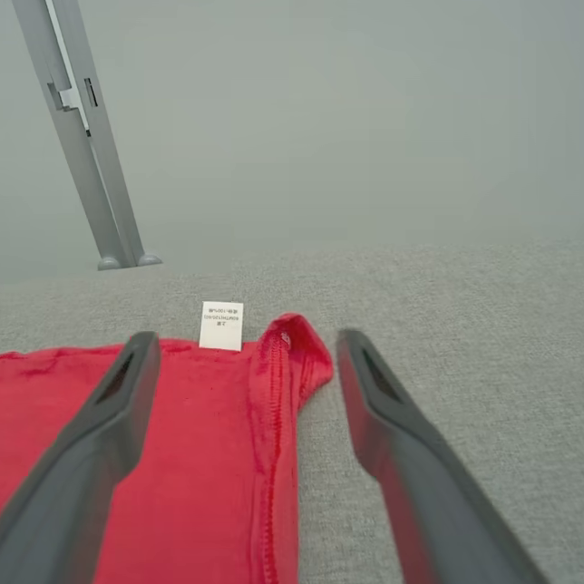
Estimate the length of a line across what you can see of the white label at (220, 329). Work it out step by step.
Actual size ≈ 3.0 cm
Endpoints: (220, 348), (222, 302)
Size in pixels = √((222 − 220)² + (348 − 302)²) = 46 px
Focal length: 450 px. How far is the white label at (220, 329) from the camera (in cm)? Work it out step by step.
Depth = focal length × actual size ÷ size in pixels = 450 × 3.0 ÷ 46 = 29.3 cm
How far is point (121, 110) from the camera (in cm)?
61.5
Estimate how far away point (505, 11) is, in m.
0.536
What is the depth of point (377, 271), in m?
0.358
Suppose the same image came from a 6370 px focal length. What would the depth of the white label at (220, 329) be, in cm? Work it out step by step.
Depth = focal length × actual size ÷ size in pixels = 6370 × 3.0 ÷ 46 = 415.4 cm
